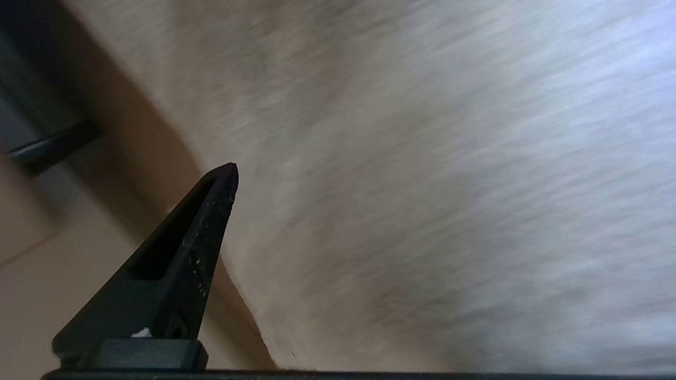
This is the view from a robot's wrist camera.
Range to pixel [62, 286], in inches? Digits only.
23.1

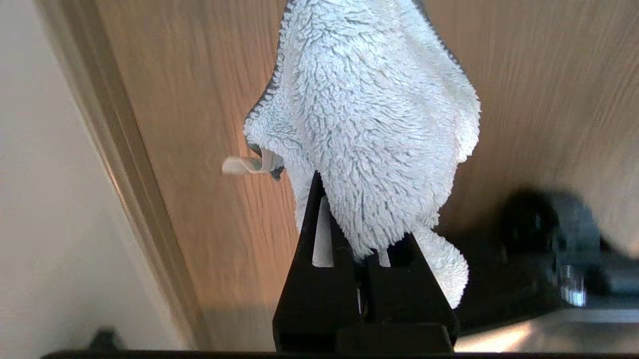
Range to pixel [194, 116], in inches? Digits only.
17.3

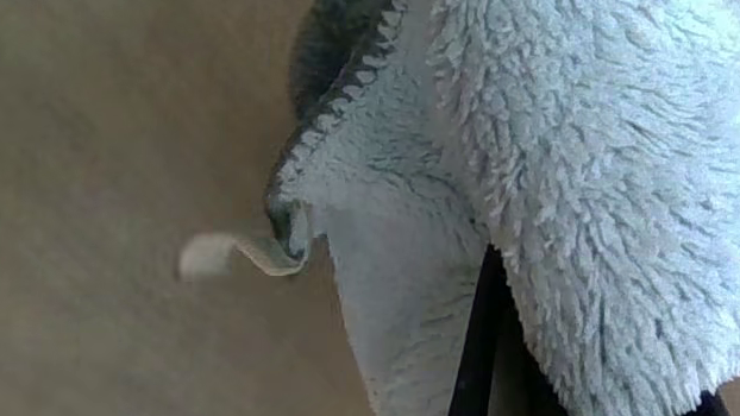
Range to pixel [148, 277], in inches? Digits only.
9.4

